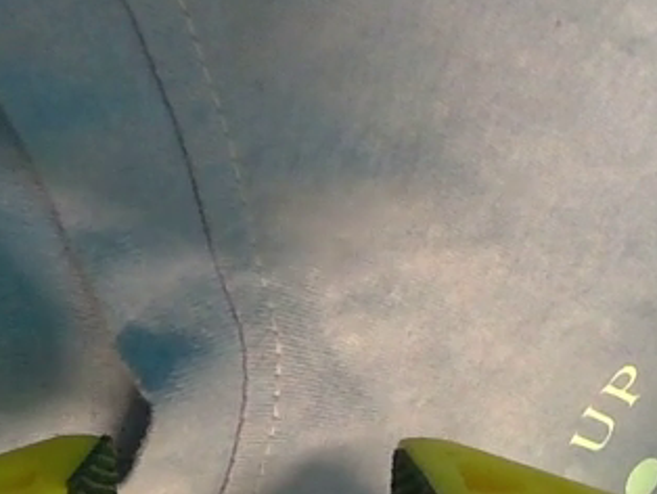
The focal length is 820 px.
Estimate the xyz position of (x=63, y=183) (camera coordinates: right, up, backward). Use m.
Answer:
(-0.030, 0.007, -0.090)

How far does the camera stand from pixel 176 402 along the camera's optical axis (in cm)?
11.0

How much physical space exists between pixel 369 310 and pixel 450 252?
0.62 inches

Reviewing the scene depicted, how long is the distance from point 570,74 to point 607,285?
0.042 m

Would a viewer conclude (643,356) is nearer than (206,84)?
No

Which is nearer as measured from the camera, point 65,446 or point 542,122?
point 65,446

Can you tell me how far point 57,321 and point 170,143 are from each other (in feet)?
0.083

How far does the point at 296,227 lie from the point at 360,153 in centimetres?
1.3

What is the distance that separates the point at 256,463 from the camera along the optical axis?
0.121m

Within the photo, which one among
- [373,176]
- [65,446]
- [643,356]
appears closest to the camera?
[65,446]

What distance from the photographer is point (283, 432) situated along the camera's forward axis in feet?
0.399

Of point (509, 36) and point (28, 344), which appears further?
point (509, 36)

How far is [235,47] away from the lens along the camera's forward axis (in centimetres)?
9.5

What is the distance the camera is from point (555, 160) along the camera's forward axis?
0.131 meters

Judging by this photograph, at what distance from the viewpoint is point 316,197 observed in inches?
4.32

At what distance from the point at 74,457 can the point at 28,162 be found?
0.105 ft

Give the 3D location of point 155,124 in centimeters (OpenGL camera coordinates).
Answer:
(-2.0, 1.4, -9.3)

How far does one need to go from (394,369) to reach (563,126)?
0.046 m

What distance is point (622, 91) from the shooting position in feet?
0.437

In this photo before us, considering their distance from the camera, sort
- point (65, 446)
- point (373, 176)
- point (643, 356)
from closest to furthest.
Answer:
point (65, 446) → point (373, 176) → point (643, 356)

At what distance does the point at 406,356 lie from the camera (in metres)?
0.130

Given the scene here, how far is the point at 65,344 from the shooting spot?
3.86 inches

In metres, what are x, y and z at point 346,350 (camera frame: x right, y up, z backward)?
(0.002, -0.015, -0.123)
